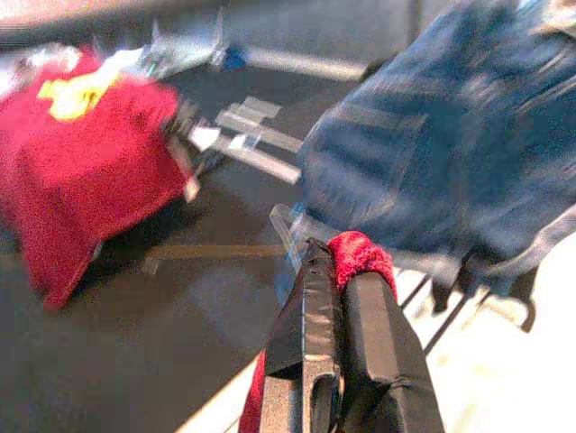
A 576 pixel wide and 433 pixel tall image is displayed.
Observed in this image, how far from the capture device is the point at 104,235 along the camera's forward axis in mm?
1111

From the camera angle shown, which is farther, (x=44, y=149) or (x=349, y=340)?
(x=44, y=149)

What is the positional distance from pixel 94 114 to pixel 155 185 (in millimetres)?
293

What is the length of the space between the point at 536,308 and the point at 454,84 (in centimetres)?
94.2

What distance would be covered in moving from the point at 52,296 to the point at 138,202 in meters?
0.41

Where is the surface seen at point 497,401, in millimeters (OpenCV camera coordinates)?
(487, 432, 844)

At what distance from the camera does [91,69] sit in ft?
4.37

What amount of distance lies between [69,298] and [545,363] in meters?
1.39

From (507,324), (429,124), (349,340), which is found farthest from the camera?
(507,324)

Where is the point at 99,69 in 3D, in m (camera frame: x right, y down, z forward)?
(-0.687, -0.537, 1.329)

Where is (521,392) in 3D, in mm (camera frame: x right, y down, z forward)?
(550, 415, 853)

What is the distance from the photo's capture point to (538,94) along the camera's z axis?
313 mm

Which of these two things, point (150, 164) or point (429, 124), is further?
point (150, 164)

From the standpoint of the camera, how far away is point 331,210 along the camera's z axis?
1.320ft

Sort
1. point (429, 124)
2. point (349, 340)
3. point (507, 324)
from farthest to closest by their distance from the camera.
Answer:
point (507, 324)
point (429, 124)
point (349, 340)

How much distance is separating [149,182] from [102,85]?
0.38 meters

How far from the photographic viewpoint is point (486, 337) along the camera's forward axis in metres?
0.95

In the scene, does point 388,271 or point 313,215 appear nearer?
point 388,271

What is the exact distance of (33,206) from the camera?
106.8 cm

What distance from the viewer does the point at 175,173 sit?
1215 mm

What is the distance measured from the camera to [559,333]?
953 mm

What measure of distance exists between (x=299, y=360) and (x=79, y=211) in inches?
46.49

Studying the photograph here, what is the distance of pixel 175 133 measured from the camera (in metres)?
1.12
